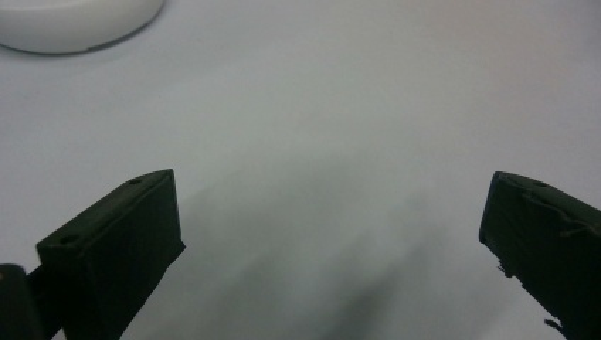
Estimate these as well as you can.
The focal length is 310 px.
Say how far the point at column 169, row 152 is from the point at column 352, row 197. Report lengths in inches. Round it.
Best guess: 4 inches.

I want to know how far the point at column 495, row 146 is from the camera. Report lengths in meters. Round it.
Maybe 0.17 meters.

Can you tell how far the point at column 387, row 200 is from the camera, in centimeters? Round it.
Roughly 15 centimeters.

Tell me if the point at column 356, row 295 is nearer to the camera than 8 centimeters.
No

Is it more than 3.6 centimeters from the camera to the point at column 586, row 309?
Yes

